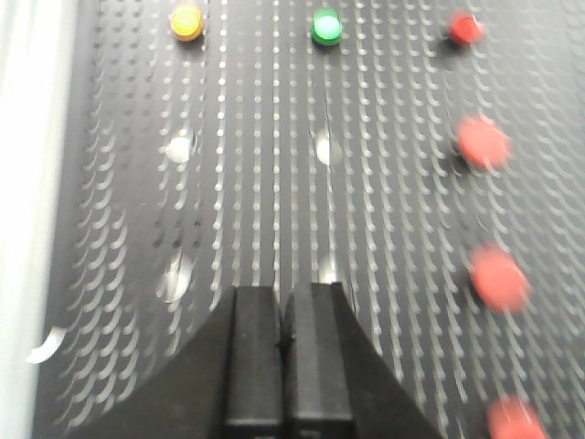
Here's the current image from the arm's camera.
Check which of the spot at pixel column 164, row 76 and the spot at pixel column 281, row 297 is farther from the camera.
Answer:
the spot at pixel column 164, row 76
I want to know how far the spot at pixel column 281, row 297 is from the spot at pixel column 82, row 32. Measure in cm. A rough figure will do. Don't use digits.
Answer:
thirty-one centimetres
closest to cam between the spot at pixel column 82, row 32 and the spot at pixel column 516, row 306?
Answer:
the spot at pixel column 516, row 306
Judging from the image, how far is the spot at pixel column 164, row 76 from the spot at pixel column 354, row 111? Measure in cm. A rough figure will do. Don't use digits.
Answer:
eighteen centimetres
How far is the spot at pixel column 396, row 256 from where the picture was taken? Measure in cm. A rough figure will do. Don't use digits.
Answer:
thirty-seven centimetres
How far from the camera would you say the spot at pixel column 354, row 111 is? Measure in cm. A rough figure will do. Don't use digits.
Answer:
forty-one centimetres
